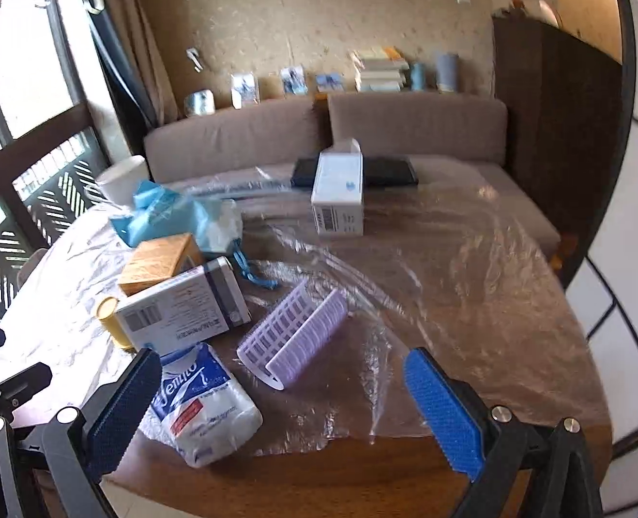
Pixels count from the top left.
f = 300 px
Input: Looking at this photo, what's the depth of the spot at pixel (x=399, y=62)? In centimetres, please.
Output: 121.9 cm
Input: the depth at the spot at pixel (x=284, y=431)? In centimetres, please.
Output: 15.6 cm
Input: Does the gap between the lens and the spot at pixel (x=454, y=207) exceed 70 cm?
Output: no
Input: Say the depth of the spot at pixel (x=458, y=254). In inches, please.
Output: 10.0 in
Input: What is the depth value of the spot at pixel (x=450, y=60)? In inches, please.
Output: 47.2 in
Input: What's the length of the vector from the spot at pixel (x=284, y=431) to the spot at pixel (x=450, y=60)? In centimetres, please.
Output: 170.7 cm
